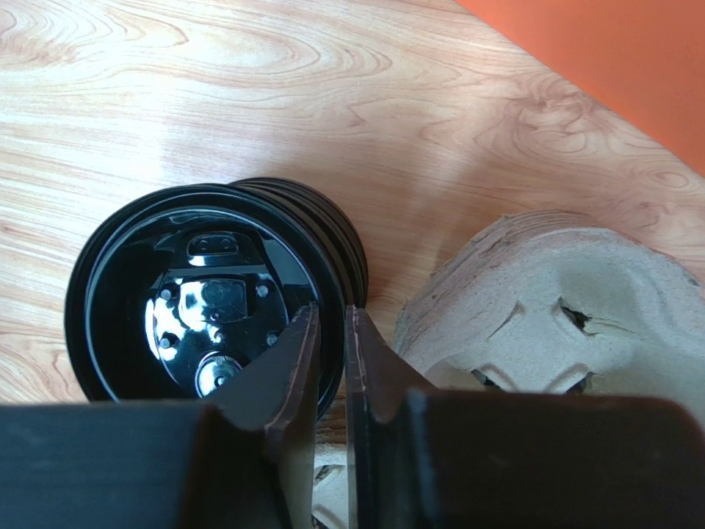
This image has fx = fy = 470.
The distance between the lens and the top lid located at (197, 297) is 0.148 meters.
Straight-line distance, the top lid located at (197, 297) to the point at (591, 347): 0.155 meters.
Looking at the point at (523, 357) and the point at (342, 272), the camera sits closer to the point at (342, 272).
The depth of the point at (591, 347) is 0.196 meters.
The range from the camera to the point at (306, 154) is 0.221 meters.
In this image, the depth of the point at (128, 57) is roughly 0.218 meters.
